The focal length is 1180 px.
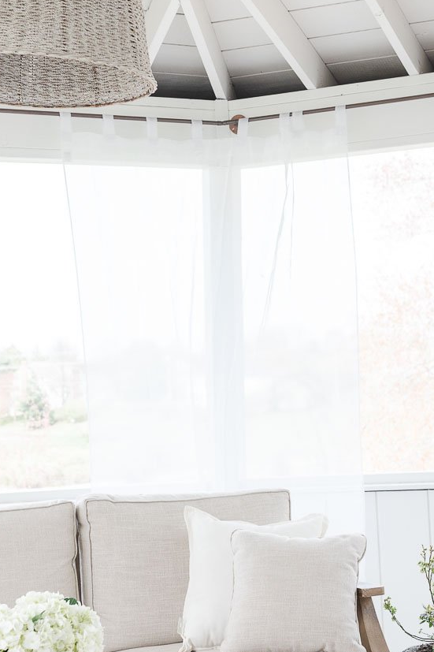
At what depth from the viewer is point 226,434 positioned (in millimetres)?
4804

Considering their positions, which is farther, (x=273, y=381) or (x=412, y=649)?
(x=273, y=381)

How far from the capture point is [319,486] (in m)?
4.75

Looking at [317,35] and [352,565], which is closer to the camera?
[352,565]

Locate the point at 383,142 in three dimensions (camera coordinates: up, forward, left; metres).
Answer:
(0.75, 4.90, -0.68)

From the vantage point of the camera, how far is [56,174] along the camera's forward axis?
496 centimetres

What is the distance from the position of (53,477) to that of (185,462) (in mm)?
562

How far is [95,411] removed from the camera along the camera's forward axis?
4624mm

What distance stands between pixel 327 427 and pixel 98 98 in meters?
2.27

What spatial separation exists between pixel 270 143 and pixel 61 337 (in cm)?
118

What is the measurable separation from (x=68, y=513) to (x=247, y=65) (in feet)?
7.16

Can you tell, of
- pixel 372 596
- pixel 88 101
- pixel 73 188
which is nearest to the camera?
pixel 88 101

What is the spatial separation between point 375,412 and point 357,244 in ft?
2.40

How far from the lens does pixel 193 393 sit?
15.7 ft

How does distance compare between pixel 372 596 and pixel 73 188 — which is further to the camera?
pixel 73 188

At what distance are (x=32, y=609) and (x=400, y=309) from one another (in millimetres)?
2937

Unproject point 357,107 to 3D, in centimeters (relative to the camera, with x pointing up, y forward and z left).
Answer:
(90, 492, -58)

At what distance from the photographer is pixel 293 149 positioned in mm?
4869

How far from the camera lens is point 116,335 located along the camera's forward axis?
465 centimetres

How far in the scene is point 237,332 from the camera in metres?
4.85

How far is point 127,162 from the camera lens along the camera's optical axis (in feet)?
15.7

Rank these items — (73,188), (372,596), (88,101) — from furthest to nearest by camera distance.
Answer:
1. (73,188)
2. (372,596)
3. (88,101)

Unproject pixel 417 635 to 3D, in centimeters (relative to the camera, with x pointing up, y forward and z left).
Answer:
(-124, 474, -80)
